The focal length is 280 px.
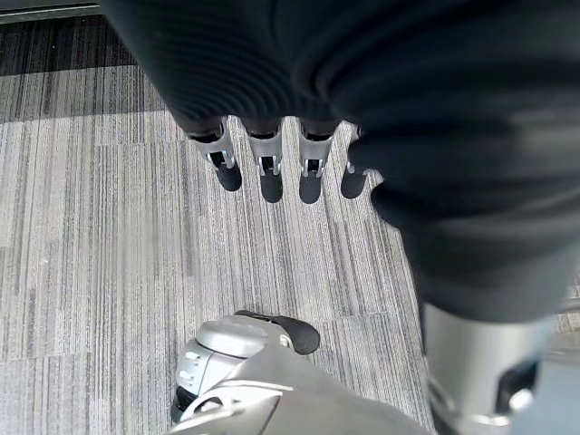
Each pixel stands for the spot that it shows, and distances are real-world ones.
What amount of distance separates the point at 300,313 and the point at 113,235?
39.9 centimetres

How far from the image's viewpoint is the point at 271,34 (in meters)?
0.055

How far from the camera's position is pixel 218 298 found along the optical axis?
542mm

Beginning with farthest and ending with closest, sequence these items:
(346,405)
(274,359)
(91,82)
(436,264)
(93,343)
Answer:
1. (91,82)
2. (93,343)
3. (274,359)
4. (346,405)
5. (436,264)

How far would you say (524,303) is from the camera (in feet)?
0.207

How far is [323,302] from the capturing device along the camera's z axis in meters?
0.549

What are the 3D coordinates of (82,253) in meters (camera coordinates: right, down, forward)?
(-0.415, 0.036, 0.548)

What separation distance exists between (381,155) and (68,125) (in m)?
0.780

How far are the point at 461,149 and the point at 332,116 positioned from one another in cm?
4.8

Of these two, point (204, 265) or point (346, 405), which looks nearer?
point (346, 405)

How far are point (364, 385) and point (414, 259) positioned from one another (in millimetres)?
531

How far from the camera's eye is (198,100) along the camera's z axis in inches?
3.33

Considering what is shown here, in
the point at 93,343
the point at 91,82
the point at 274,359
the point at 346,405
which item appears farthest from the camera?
the point at 91,82

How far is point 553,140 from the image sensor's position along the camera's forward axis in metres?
0.041

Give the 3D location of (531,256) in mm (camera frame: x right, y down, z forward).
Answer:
(45, 4, 54)

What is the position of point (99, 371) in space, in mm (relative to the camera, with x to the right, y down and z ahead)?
(-353, 245, 507)

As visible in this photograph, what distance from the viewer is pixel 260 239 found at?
572 mm

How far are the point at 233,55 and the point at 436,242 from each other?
0.061 m

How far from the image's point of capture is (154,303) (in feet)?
1.756

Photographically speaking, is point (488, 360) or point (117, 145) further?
point (117, 145)

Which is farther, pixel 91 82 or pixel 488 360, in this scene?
pixel 91 82

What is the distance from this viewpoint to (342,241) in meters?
0.580

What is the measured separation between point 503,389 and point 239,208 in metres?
0.543
